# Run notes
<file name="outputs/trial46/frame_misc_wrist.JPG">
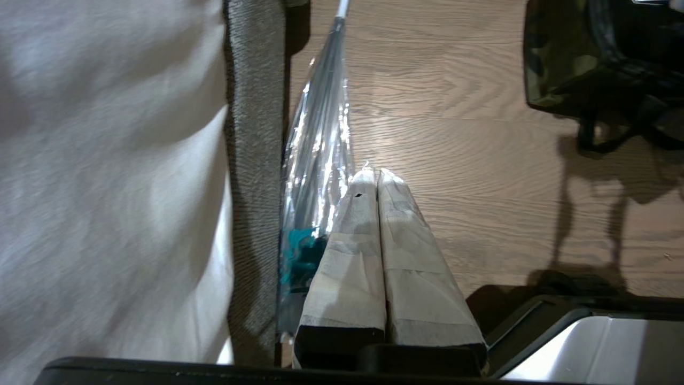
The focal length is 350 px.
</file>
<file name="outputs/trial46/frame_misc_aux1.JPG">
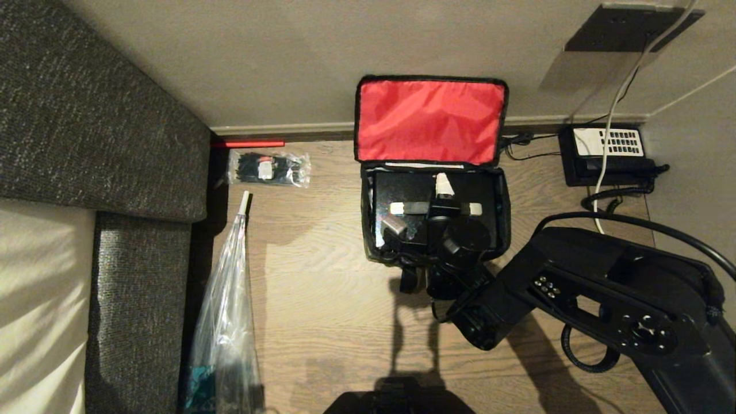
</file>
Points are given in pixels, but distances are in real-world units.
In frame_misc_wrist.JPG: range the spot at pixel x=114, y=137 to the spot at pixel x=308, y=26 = 51.3 cm
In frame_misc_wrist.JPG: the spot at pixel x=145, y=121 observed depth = 17.5 cm
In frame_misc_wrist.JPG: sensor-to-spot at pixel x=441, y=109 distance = 59.0 cm
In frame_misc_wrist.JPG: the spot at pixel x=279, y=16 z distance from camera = 43.7 cm
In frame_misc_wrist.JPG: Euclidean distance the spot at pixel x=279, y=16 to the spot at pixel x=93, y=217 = 37.6 cm
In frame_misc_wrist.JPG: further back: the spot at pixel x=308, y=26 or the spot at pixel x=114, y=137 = the spot at pixel x=308, y=26
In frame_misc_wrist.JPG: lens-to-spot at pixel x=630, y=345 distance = 33.6 cm
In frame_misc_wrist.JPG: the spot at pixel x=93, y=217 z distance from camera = 14.4 cm
